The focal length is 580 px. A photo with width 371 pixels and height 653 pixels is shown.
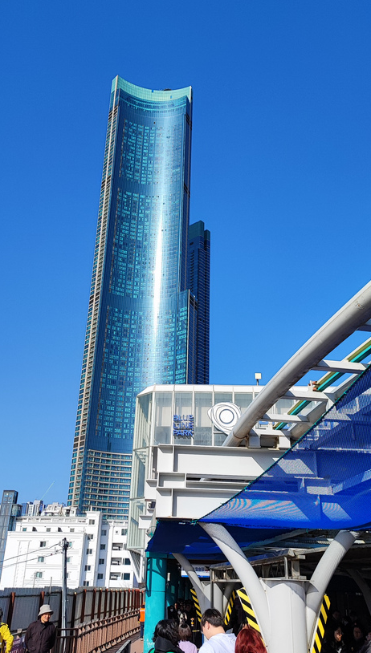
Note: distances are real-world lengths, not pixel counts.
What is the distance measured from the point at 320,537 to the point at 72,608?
9.43 meters

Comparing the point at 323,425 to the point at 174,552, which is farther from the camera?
the point at 174,552

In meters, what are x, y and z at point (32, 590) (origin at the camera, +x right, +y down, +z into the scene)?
(-4.13, 7.12, 15.89)

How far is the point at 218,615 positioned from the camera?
6146 mm

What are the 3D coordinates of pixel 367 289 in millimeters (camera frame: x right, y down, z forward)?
(2169, -435, 6905)

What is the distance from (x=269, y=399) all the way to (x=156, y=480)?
13.0ft

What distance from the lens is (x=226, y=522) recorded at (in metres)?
10.1

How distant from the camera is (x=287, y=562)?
10716mm

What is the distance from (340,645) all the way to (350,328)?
7186mm

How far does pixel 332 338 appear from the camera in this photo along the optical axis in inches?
313

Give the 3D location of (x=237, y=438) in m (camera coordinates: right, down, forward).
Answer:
(1.12, 2.43, 12.66)

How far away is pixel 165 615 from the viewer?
23913mm

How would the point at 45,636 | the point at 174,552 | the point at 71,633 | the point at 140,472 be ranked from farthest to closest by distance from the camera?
the point at 140,472, the point at 174,552, the point at 71,633, the point at 45,636

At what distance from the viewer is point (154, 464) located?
13.4 m

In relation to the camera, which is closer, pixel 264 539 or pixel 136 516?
pixel 264 539

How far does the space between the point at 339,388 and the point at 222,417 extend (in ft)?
12.4

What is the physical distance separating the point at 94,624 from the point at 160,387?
15.6 meters

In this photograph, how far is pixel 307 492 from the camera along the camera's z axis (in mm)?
7695

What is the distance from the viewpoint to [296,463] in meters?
7.62

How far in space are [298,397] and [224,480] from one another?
3871 millimetres

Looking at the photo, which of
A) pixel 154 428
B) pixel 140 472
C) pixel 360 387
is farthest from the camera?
pixel 140 472

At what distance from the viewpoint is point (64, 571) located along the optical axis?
20.2 m

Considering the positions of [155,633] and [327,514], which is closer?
[155,633]
